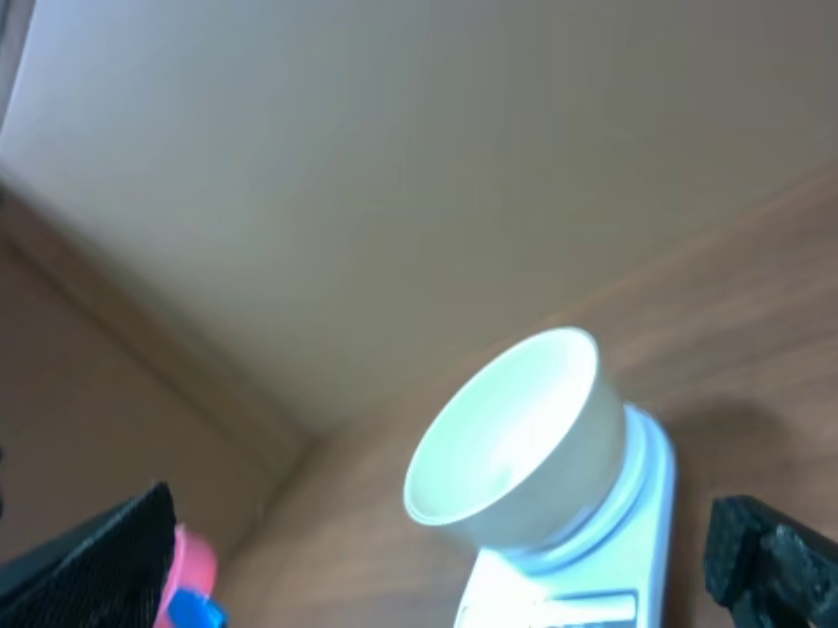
For the white bowl @ (522, 477) versus the scale @ (585, 583) in the camera frame, the vertical direction is up.
Centring the scale @ (585, 583) horizontally in the photo means moving it to the left.
